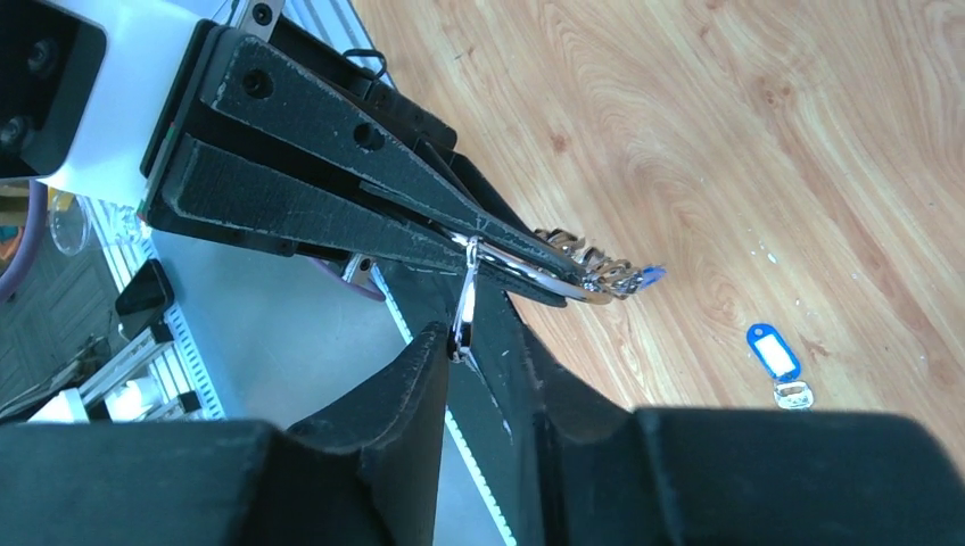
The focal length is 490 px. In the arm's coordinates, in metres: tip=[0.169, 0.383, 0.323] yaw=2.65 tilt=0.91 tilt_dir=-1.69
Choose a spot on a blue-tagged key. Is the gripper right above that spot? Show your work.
Blue-tagged key: pixel (782, 364)
Going straight down, the gripper lands at: (458, 329)
Gap right in the picture ≈ 0.122 m
Gap up in the picture ≈ -0.069 m
Picture right, in the arm's axes = (cos(yaw), sin(yaw)) = (cos(2.65), sin(2.65)) = (-0.882, 0.472)
Picture up, in the arm's axes = (-sin(yaw), cos(yaw)) = (-0.472, -0.882)
Move = gap right × picture right + gap up × picture up = 0.122 × (-0.882, 0.472) + (-0.069) × (-0.472, -0.882) = (-0.075, 0.118) m
Target = tip + move = (0.169, 0.383) + (-0.075, 0.118) = (0.094, 0.501) m
Length of the move = √((-0.075)² + 0.118²) = 0.140 m
Lined up (within 0.02 m)? 0.140 ≥ 0.02, so no
